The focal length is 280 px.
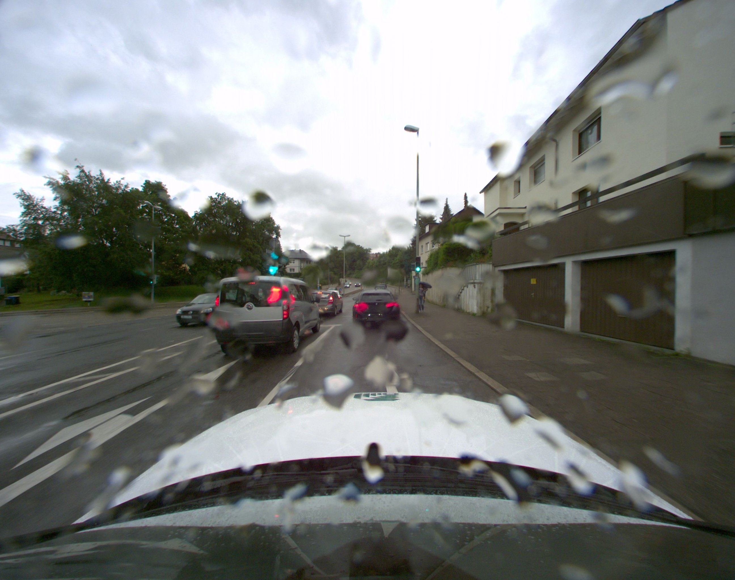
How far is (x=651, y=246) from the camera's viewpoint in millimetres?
6187

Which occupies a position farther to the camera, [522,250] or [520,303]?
[520,303]

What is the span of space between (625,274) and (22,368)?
45.6 feet

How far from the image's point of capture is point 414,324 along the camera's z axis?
1098 centimetres

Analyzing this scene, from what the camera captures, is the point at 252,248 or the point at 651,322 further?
the point at 252,248

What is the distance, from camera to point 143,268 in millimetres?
36604

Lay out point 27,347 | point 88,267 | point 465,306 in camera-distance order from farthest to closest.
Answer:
point 88,267 > point 465,306 > point 27,347

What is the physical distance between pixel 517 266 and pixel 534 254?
1.30 metres

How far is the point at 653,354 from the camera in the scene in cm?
560

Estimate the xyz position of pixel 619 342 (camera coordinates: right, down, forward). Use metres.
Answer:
(6.16, 1.33, 6.87)

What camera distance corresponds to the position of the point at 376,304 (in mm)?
9746

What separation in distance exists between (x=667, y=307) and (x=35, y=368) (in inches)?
532

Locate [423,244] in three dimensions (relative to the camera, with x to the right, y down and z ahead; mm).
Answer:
(8280, -6980, 44594)

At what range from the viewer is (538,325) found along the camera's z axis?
32.8 feet

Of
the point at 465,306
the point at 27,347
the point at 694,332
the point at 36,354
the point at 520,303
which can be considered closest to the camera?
the point at 694,332

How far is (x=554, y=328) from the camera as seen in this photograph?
29.2 feet

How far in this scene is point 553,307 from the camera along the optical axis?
375 inches

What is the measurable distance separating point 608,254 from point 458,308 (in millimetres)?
9317

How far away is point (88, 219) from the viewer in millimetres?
31372

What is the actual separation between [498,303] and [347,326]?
754cm

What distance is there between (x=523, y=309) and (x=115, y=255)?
42770 millimetres

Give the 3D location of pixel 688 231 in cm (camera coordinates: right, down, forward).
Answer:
(612, -109, 532)

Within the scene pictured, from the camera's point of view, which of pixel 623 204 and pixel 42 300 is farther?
pixel 42 300
